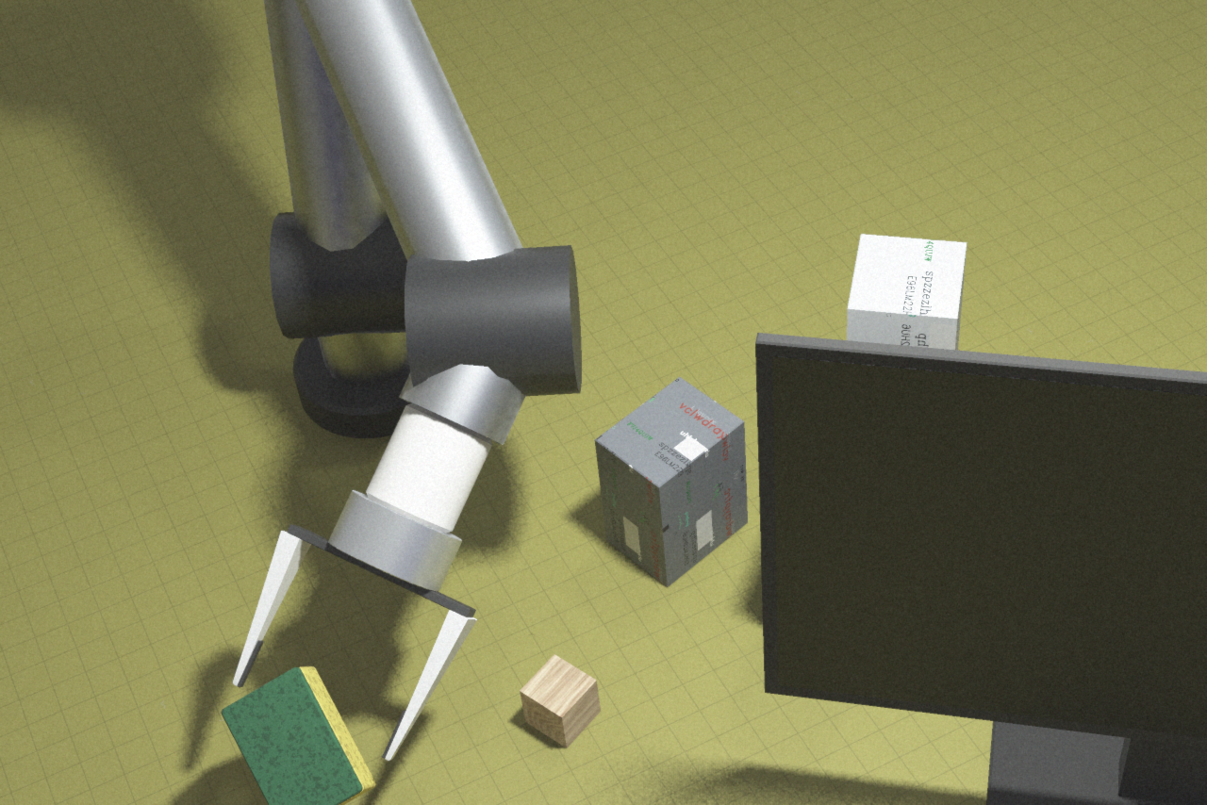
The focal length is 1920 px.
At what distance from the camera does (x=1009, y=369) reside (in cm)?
97.0

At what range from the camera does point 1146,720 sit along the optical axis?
1.161 m

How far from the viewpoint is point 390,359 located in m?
1.504

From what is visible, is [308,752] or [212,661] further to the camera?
[212,661]

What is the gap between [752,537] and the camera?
1.426 m

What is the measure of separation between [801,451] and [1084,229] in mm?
677

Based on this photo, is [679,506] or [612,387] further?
[612,387]

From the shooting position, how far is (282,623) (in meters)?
1.404

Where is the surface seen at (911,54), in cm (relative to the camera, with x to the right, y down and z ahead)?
(29.0, -32.9, 181.2)

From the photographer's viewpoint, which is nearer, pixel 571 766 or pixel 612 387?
pixel 571 766

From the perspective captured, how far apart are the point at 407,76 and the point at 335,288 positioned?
0.708 ft

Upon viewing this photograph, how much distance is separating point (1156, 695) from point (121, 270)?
974 mm

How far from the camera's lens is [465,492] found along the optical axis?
4.069 ft

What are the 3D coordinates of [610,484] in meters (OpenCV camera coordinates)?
(0.005, 0.058, 1.374)

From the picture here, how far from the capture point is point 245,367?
1.591 meters

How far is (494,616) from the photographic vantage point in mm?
1394

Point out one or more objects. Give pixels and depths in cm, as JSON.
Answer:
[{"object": "sponge", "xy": [298, 742], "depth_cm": 122.1}]

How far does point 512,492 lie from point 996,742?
1.365ft
